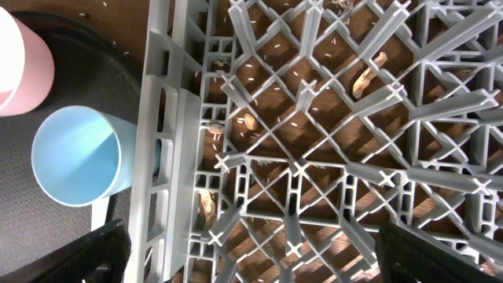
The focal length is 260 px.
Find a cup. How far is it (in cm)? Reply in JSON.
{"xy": [84, 141], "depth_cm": 23.3}
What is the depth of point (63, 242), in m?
0.284
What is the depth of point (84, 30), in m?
0.278
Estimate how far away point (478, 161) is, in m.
0.221
